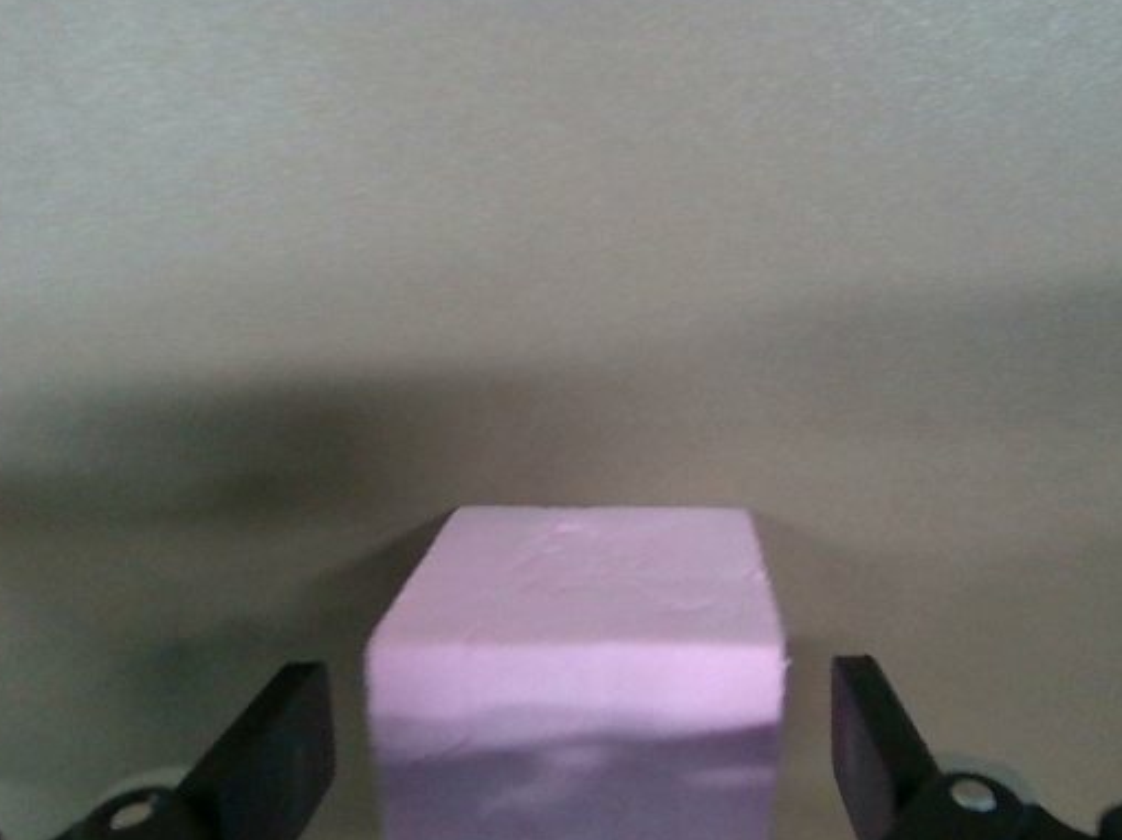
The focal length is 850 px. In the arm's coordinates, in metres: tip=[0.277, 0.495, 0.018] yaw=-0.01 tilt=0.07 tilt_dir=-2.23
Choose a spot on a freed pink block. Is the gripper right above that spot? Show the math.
Freed pink block: at (575, 698)
Going straight down, the gripper lands at: (585, 669)
Offset right in the picture ≈ 0.002 m
Offset up in the picture ≈ 0.013 m, after correcting for the viewing angle (in raw pixels, the point is below the landing spot)
Picture right, in the arm's axes = (cos(yaw), sin(yaw)) = (cos(-0.01), sin(-0.01)) = (1.000, -0.010)
Picture up, in the arm's axes = (-sin(yaw), cos(yaw)) = (0.010, 1.000)
Move = offset right × picture right + offset up × picture up = 0.002 × (1.000, -0.010) + 0.013 × (0.010, 1.000) = (0.002, 0.013) m
Goal = tip + move = (0.277, 0.495) + (0.002, 0.013) = (0.279, 0.508) m
Distance to move = √(0.002² + 0.013²) = 0.013 m
Lined up (within 0.02 m)? 0.013 < 0.02, so yes
